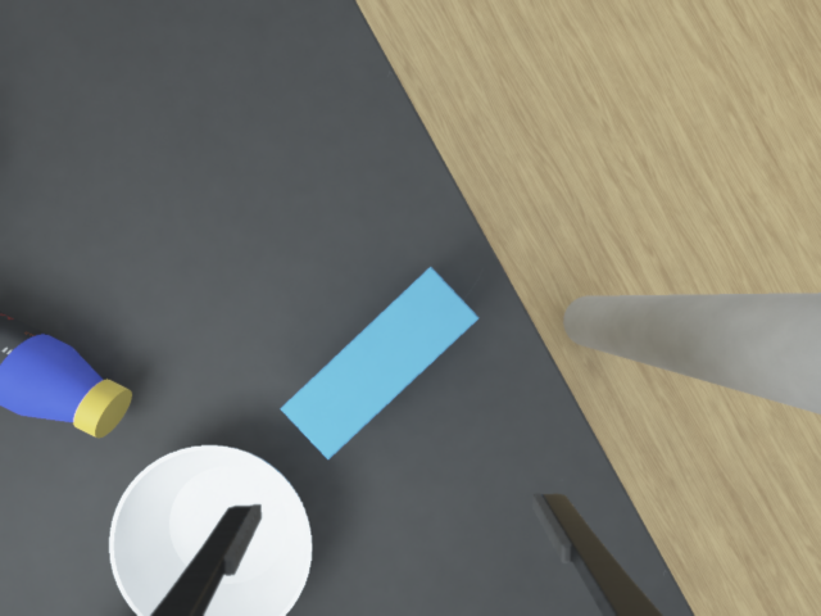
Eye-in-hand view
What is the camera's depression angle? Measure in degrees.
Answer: 89
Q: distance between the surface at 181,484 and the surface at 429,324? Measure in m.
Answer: 0.181
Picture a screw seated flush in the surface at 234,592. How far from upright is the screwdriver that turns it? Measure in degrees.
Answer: 49
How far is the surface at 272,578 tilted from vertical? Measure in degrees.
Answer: 40
